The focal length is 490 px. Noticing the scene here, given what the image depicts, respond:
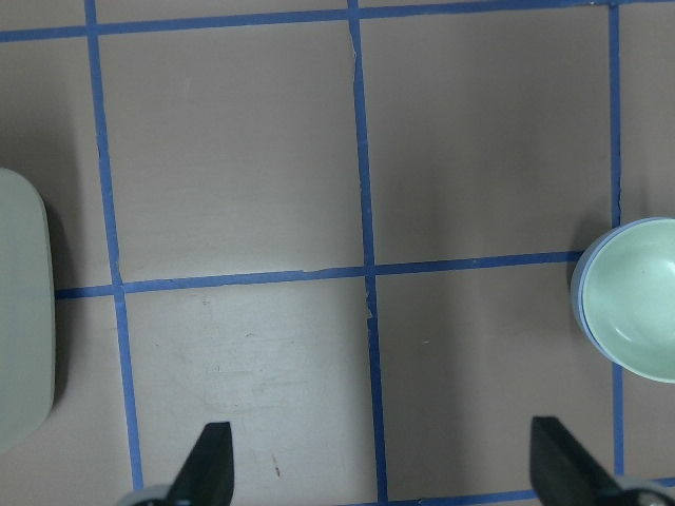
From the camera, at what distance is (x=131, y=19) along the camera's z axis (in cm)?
44.8

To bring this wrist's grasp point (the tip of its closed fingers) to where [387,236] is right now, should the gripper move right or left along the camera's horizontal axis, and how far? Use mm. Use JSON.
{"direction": "right", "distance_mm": 33}

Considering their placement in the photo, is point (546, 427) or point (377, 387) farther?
point (377, 387)

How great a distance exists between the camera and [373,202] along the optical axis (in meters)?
0.467

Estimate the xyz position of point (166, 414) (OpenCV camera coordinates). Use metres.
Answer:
(-0.170, 0.157, 0.479)

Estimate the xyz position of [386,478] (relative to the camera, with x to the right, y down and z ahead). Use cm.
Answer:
(4.6, 22.3, 48.9)

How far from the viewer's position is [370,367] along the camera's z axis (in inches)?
18.88

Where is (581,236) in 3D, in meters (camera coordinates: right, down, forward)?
(0.235, -0.018, 0.475)

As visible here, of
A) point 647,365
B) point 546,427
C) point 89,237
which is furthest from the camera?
point 89,237

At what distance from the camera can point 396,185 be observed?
466 millimetres

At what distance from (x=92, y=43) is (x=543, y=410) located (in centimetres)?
55.7

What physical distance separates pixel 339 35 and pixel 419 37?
0.075 m

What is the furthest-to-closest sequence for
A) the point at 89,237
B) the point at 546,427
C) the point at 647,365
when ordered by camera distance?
the point at 89,237
the point at 647,365
the point at 546,427

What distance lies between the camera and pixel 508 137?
46.5 cm

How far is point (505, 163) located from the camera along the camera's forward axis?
0.467 metres

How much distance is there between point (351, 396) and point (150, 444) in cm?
20.4

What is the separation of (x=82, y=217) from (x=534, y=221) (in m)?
0.430

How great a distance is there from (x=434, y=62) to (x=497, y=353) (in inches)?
11.27

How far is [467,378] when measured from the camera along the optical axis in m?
0.483

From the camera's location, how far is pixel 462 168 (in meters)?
0.466

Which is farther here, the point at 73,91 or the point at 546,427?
the point at 73,91

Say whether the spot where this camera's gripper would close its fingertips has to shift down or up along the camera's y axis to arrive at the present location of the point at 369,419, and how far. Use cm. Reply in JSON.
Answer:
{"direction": "down", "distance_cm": 10.5}

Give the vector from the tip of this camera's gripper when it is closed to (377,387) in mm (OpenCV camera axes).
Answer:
(24, 73, 321)

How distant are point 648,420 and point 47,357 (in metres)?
0.582

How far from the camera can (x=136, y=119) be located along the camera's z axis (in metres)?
0.456

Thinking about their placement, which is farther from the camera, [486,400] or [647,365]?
[486,400]

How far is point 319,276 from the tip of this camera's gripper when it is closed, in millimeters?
315
